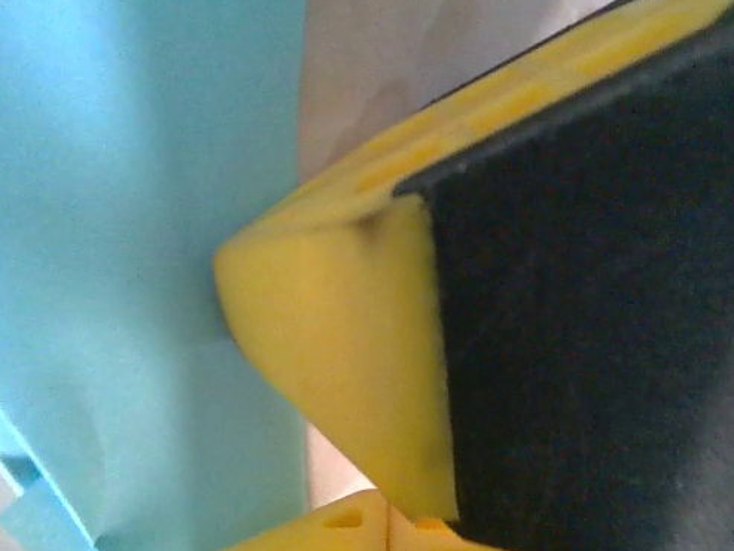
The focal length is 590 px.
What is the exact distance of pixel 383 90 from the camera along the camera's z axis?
91mm

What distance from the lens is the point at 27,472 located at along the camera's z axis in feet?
0.218

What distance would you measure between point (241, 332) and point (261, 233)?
0.55 inches

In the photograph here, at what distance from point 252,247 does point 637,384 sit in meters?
0.040

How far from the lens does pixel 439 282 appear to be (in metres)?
0.045

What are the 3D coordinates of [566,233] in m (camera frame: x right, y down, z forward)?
(0.014, -0.003, 0.041)

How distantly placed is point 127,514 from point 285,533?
0.021 m

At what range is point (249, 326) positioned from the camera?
0.070m

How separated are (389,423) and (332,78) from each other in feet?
0.173

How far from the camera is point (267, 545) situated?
7.2 centimetres

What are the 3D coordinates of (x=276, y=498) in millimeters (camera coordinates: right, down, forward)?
(-14, 35, 91)

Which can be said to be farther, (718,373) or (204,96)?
(204,96)

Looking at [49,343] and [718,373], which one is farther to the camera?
[49,343]

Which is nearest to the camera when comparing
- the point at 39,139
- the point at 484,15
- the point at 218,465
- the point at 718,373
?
the point at 718,373

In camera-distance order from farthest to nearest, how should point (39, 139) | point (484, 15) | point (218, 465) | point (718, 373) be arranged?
1. point (484, 15)
2. point (218, 465)
3. point (39, 139)
4. point (718, 373)

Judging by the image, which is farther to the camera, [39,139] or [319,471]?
[319,471]

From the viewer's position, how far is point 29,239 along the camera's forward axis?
0.206ft

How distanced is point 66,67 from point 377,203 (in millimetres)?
39

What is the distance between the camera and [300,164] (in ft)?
0.274

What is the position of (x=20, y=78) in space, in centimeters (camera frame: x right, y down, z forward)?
(-3.5, -2.0, 6.0)

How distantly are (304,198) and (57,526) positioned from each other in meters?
0.049

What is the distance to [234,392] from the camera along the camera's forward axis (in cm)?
8.3

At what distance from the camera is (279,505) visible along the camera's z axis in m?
0.092
